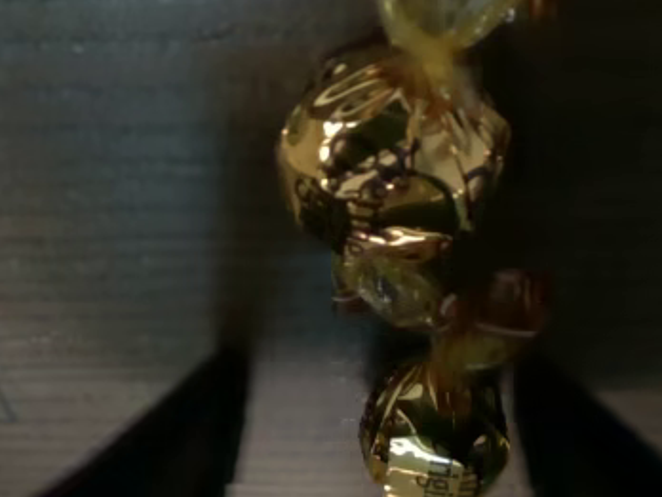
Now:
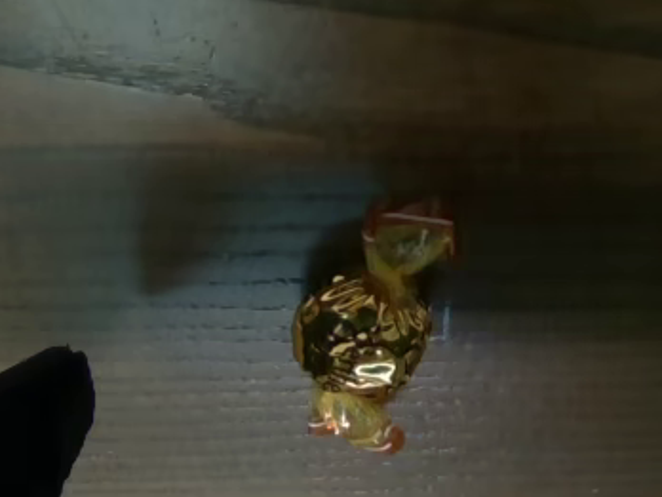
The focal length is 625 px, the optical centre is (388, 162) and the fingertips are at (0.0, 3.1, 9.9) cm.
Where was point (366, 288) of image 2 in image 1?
[388, 79]
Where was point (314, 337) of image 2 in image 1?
[309, 169]
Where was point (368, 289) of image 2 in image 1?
[391, 79]
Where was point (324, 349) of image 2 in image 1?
[326, 187]
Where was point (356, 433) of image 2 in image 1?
[401, 310]
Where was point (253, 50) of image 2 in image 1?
out of view
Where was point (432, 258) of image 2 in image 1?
[503, 14]
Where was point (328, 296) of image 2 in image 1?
[325, 97]
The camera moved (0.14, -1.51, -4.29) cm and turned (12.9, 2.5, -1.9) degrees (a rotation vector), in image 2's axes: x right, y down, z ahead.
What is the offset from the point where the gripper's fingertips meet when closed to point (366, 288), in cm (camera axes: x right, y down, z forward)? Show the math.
Same point in image 1: (388, 79)
Lens distortion: small
Without the rotation = (388, 79) rotated by (-12.9, -2.5, 1.9) degrees = (361, 220)
Parallax in y = 220 - 288 = -68 px
Pixels from centre = 220 - 162 = 58 px
Depth = (focal length × move down - pixels from centre × move ahead) / parallax = (625 × (-1.51) - 58 × (-4.29)) / (-68) = (-943.75 - (-248.82)) / (-68) = -694.93 / (-68) = 10.2 cm
Right of the camera = (x - centre x) × depth / focal length = (366 - 388) × 10.2 / 625 = -0.4 cm
Down from the camera = (y - centre y) × depth / focal length = (288 - 162) × 10.2 / 625 = 2.1 cm
Offset = (right, down, depth) - fingertips = (-0.4, 2.1, 10.2) - (0.0, 3.1, 9.9) = (-0.4, -1.0, 0.3) cm
Would closing now pinch that exact spot? maybe
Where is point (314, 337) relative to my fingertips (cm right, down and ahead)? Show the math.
Same point in image 1: (309, 169)
Lens distortion: small
Without the rotation = (309, 169) rotated by (-12.9, -2.5, 1.9) degrees = (276, 310)
Parallax in x = 276 - 314 = -38 px
Pixels from centre = 276 - 388 = -112 px
Depth = (focal length × move right - pixels from centre × move ahead) / parallax = (625 × 0.14 - (-112) × (-4.29)) / (-38) = (87.5 - 480.48) / (-38) = -392.98 / (-38) = 10.3 cm
Right of the camera = (x - centre x) × depth / focal length = (314 - 388) × 10.3 / 625 = -1.2 cm
Down from the camera = (y - centre y) × depth / focal length = (337 - 162) × 10.3 / 625 = 2.9 cm
Offset = (right, down, depth) - fingertips = (-1.2, 2.9, 10.3) - (0.0, 3.1, 9.9) = (-1.2, -0.2, 0.4) cm
Would closing now pinch that exact spot? yes
